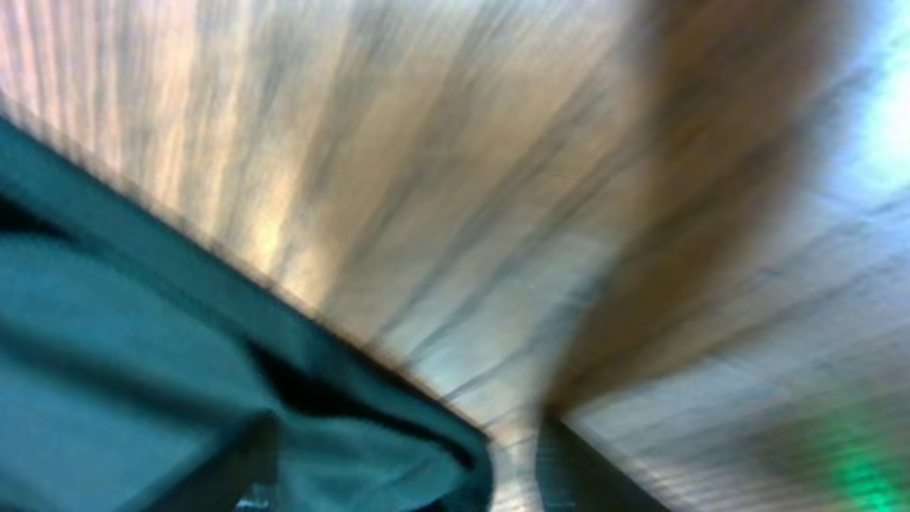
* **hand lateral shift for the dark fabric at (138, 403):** 0.081 meters left
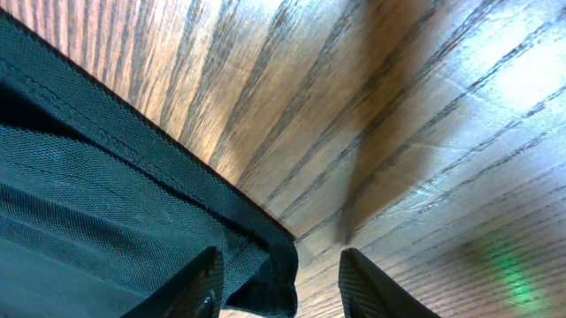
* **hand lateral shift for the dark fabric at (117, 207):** 0.060 meters left
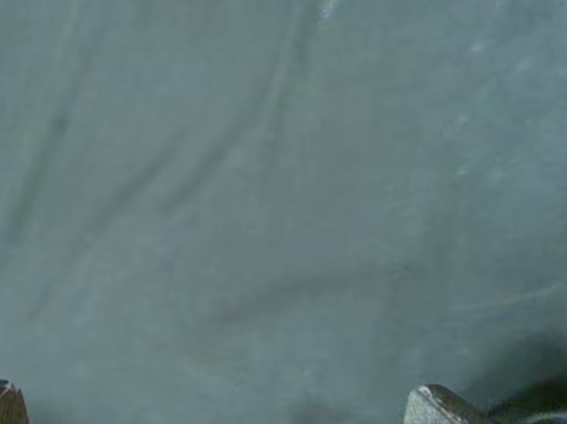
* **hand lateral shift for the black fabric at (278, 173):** 0.026 meters right
